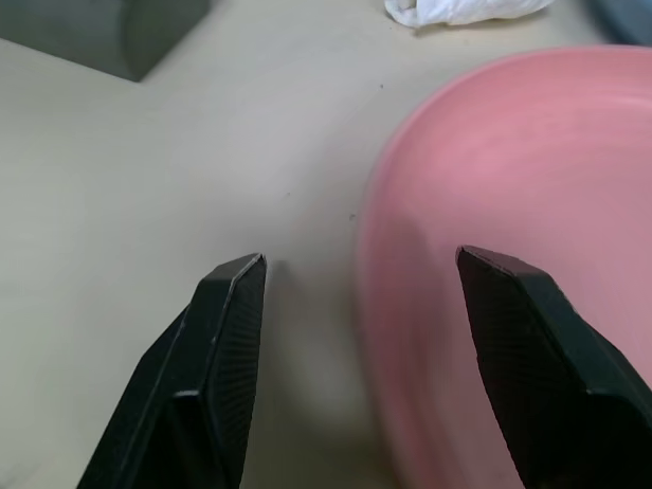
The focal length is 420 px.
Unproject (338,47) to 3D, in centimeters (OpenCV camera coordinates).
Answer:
(0.5, -8.4, 17.6)

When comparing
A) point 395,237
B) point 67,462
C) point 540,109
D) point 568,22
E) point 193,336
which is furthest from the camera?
point 568,22

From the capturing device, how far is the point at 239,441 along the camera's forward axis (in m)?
0.07

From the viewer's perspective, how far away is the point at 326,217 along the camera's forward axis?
0.12 metres

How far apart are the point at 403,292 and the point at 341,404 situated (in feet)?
0.10

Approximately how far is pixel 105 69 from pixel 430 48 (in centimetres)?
13.3

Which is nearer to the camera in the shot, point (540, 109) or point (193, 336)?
point (193, 336)

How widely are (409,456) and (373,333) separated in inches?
1.10

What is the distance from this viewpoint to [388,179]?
118 millimetres

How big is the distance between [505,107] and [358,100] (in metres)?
0.05

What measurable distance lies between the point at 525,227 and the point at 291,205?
0.07 m

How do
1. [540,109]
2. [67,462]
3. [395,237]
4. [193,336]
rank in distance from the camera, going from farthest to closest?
[540,109] → [395,237] → [67,462] → [193,336]

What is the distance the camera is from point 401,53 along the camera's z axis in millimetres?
177

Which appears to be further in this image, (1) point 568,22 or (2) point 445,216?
(1) point 568,22

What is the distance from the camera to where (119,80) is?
154 millimetres

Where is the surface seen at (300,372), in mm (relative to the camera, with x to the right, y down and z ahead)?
(-6, 30, 99)

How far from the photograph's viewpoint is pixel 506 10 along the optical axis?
18.8 centimetres

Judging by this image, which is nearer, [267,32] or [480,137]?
[480,137]

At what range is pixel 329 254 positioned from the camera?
0.12 meters

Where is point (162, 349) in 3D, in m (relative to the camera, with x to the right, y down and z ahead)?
(-0.025, 0.016, 0.064)

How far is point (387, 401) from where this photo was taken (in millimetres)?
92

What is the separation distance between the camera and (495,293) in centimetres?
8.0
